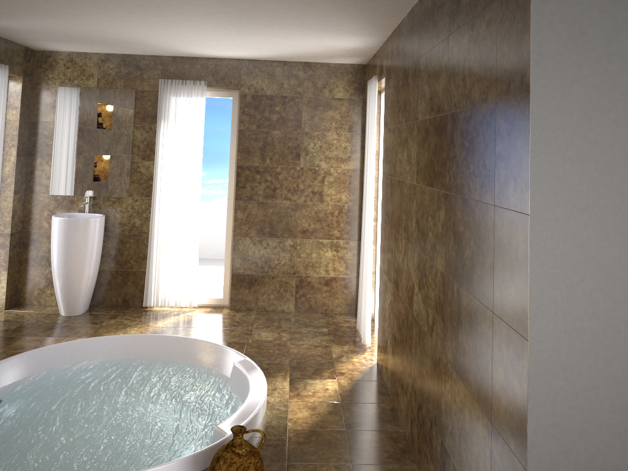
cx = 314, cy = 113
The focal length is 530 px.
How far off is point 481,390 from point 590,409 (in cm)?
43

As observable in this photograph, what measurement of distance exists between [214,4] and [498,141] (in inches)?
85.9

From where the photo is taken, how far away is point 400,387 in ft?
10.4

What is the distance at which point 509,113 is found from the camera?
67.5 inches

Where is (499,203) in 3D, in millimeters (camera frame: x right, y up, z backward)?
(619, -299, -1767)

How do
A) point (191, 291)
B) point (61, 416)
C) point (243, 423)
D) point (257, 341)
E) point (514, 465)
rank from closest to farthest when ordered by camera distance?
point (514, 465) < point (243, 423) < point (61, 416) < point (257, 341) < point (191, 291)

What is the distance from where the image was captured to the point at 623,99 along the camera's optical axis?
158 centimetres

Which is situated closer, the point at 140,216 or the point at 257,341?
the point at 257,341

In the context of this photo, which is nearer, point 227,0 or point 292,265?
point 227,0

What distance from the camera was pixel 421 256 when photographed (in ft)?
9.17

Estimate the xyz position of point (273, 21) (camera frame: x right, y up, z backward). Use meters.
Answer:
(-0.29, 0.66, -3.76)

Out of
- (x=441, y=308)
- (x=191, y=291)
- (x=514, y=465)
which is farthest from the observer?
(x=191, y=291)

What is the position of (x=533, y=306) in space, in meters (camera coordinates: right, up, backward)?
(0.63, -0.55, -1.52)

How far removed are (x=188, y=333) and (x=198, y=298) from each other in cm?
80

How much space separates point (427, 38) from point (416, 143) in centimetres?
59

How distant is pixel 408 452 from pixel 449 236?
4.56 feet

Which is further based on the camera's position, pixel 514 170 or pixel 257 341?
pixel 257 341

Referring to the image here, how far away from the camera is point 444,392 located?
7.51 feet

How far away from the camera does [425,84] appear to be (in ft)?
9.41

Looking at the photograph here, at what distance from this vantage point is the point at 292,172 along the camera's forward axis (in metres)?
5.33

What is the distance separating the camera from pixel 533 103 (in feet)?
5.13

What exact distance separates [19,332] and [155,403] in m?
1.99

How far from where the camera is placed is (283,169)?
17.5ft
